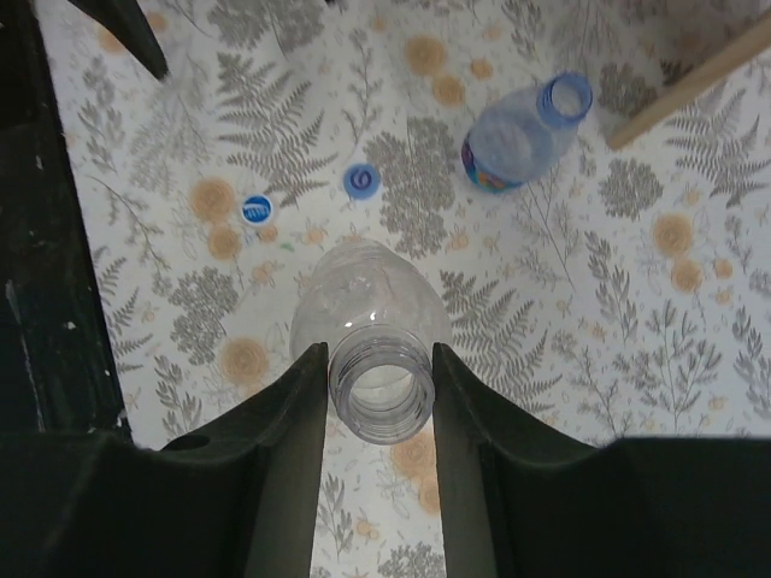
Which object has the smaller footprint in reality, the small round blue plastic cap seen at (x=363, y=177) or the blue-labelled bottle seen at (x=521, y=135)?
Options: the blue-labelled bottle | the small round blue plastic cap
the small round blue plastic cap
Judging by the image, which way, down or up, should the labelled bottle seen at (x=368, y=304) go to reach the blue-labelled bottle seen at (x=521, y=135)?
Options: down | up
up
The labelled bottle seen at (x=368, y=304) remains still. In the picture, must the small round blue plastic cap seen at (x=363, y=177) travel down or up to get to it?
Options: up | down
down
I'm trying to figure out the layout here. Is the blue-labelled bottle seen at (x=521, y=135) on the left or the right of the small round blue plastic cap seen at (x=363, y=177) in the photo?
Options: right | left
right
